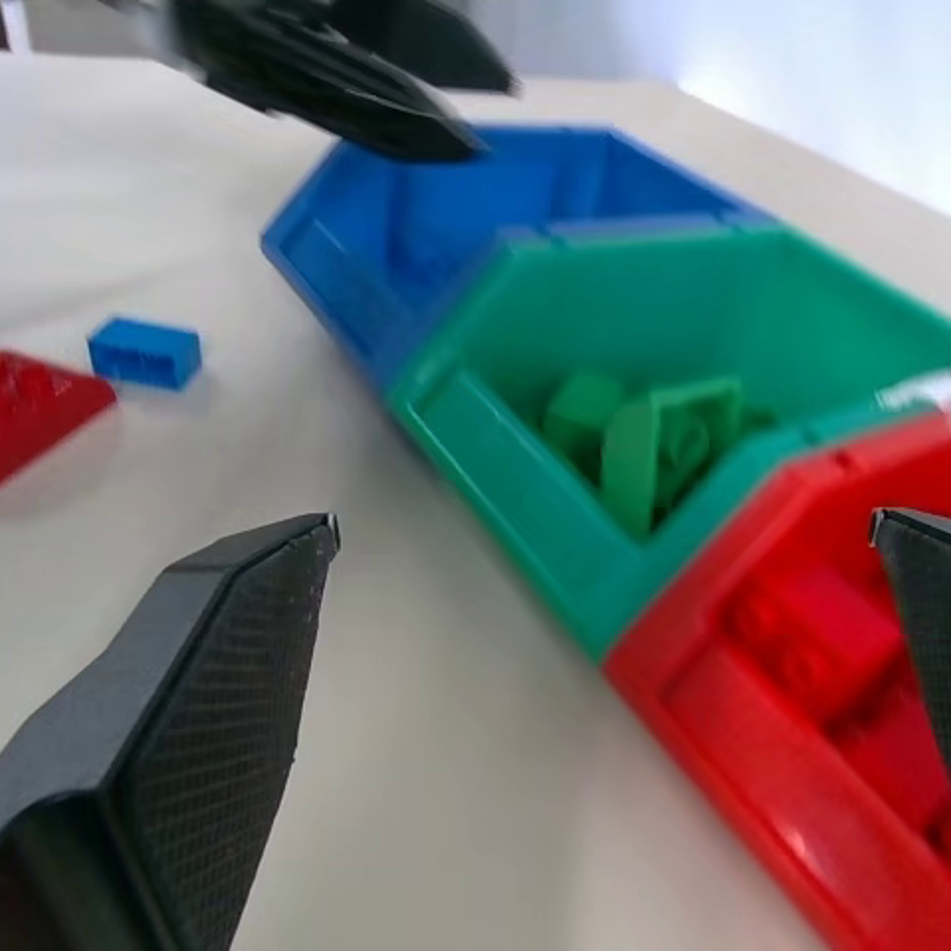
between the small blue block at [131, 351] and the green bin at [747, 302], the smaller one irl is the small blue block.
Measured against the blue bin at [381, 242], the small blue block at [131, 351] falls to the left in the image.
In this photo, the way the blue bin at [381, 242] must go, left or right, to reach the green bin at [747, 302] is right.
Which way the green bin at [747, 302] moves to reach the red block at [16, 405], left or right in the image: left.
